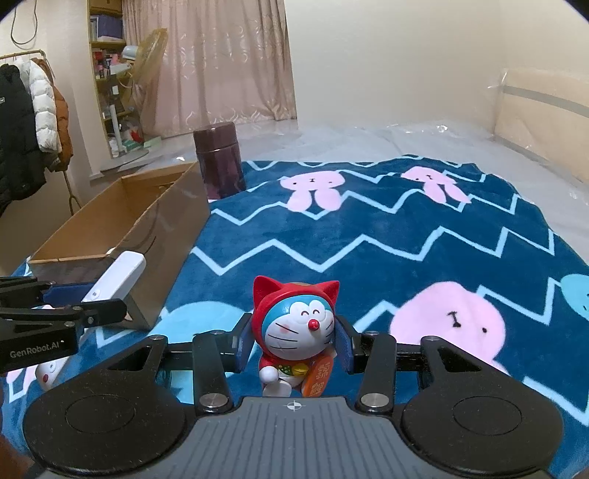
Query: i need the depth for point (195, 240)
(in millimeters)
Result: 515
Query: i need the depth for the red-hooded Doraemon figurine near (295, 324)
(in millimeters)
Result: 115
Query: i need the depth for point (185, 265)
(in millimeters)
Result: 450
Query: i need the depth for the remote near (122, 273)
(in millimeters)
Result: 196
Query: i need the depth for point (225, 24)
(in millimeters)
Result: 1552
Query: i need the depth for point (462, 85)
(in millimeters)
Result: 1131
